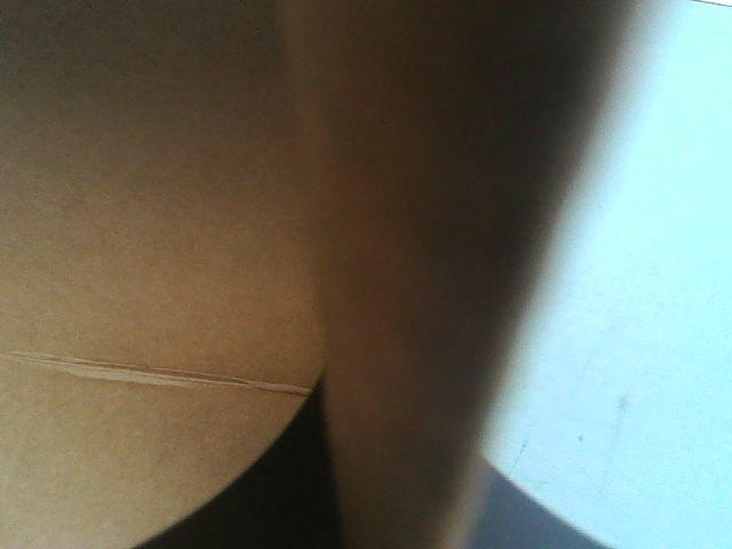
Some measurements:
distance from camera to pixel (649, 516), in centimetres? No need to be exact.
36 cm

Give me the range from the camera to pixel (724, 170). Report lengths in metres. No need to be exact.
0.44 m

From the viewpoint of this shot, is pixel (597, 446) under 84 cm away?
yep

